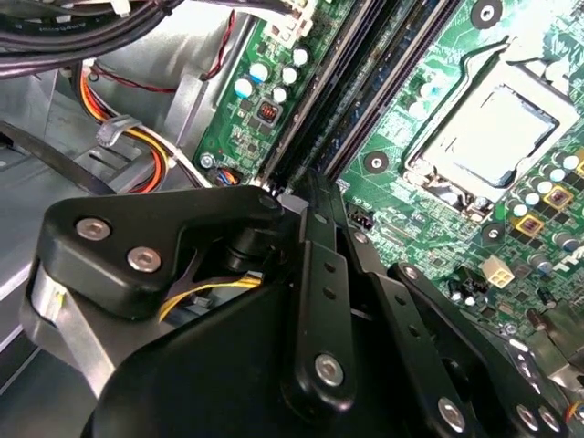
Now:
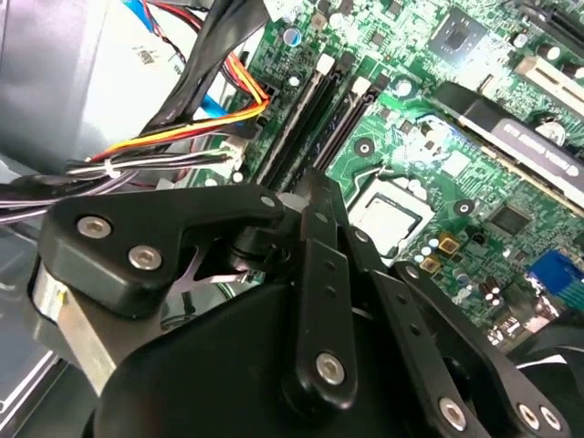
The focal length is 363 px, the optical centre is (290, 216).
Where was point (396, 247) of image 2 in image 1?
[512, 172]
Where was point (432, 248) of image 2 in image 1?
[566, 171]
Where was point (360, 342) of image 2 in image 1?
on the gripper
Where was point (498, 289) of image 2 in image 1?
out of view
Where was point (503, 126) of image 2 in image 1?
out of view
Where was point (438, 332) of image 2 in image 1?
on the gripper
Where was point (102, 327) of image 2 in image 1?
on the gripper
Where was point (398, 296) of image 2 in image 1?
on the gripper
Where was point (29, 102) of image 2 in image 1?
out of view
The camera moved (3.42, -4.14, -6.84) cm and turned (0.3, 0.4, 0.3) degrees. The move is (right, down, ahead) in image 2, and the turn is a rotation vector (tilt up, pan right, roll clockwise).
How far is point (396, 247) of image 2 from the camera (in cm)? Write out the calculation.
In image 1: (512, 172)
Lens distortion: small
With the camera's turn undone = (512, 172) rotated by (-0.3, -0.4, -0.3) degrees = (508, 173)
Shift in x = 508 - 396 = 112 px
Pixels from centre = 508 - 290 = 218 px
Depth = (focal length * move right - pixels from centre * move ahead) / shift = (363 * 3.42 - 218 * (-6.84)) / 112 = (1241.46 - (-1491.12)) / 112 = 2732.58 / 112 = 24.4 cm
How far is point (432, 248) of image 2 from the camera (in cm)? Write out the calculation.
In image 1: (566, 171)
Lens distortion: small
With the camera's turn undone = (566, 171) rotated by (-0.3, -0.4, -0.3) degrees = (562, 172)
Shift in x = 562 - 432 = 130 px
Pixels from centre = 562 - 290 = 272 px
Depth = (focal length * move right - pixels from centre * move ahead) / shift = (363 * 3.42 - 272 * (-6.84)) / 130 = (1241.46 - (-1860.48)) / 130 = 3101.94 / 130 = 23.9 cm
